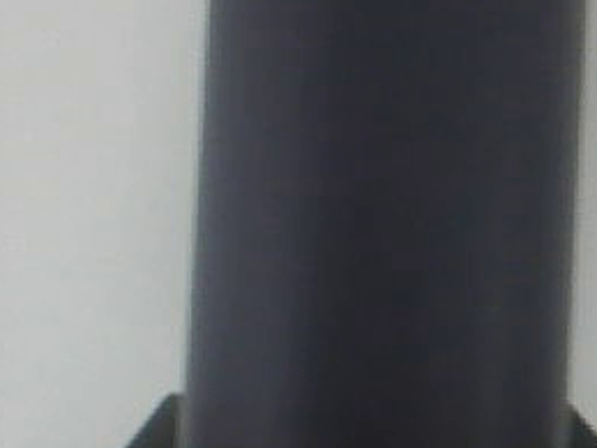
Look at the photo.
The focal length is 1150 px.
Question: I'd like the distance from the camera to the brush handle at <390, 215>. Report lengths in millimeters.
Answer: 80

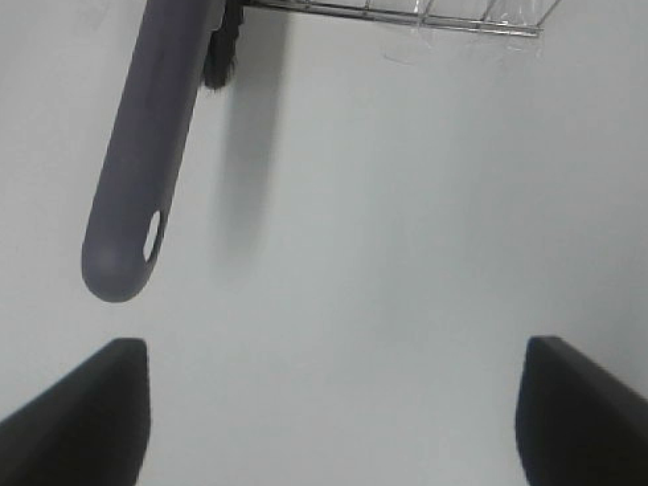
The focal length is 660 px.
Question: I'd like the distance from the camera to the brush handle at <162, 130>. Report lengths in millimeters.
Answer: 274

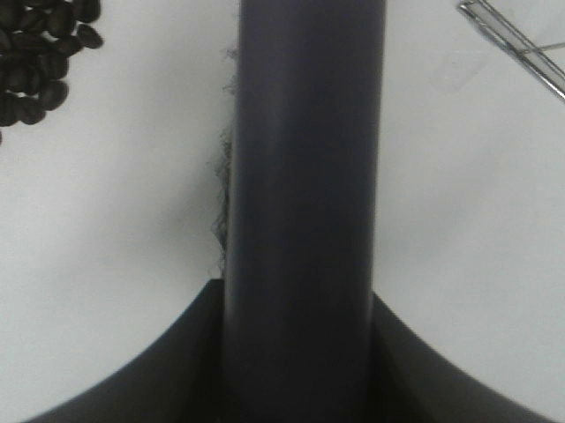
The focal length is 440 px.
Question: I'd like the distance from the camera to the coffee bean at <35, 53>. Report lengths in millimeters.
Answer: 144

